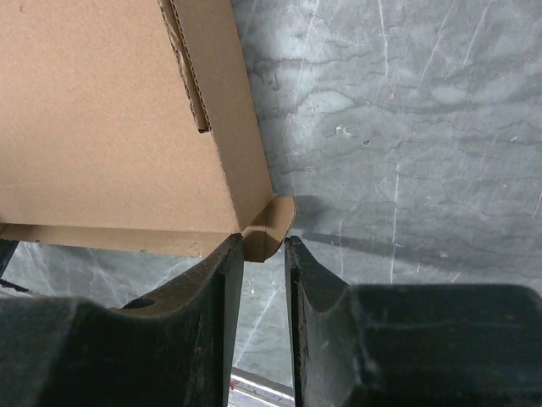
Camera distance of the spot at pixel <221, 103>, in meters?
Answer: around 0.115 metres
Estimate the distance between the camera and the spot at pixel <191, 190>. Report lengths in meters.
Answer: around 0.128 metres
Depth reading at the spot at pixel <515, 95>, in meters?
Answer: around 0.100 metres
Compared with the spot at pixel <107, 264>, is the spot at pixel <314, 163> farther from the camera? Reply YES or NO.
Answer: NO
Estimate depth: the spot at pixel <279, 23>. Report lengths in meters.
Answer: around 0.117 metres
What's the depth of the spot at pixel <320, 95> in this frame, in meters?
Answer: around 0.123 metres
